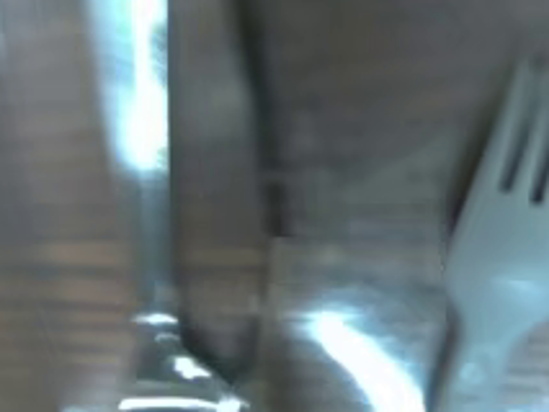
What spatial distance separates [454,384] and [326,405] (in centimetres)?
3.1

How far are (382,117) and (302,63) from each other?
0.02 m

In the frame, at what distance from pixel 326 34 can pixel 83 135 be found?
0.06 metres

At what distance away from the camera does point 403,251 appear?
180 mm

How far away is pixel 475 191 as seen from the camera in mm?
171

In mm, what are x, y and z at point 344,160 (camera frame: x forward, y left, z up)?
(175, -15, 10)

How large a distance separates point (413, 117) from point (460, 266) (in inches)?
1.38

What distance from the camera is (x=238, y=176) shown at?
0.598ft

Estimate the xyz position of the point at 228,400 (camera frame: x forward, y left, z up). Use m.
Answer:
(0.208, 0.011, -0.047)

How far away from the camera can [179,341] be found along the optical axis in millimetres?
204

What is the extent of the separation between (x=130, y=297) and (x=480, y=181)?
0.283 feet

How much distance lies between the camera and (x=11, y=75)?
7.30 inches

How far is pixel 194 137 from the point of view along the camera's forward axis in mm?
181

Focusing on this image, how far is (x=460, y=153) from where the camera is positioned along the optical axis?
16.8 cm

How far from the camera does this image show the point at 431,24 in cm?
15.9

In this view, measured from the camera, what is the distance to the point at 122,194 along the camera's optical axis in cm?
19.1

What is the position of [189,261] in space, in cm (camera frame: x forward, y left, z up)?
(19.4, 1.9, -1.2)

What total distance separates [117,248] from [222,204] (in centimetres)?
2.9
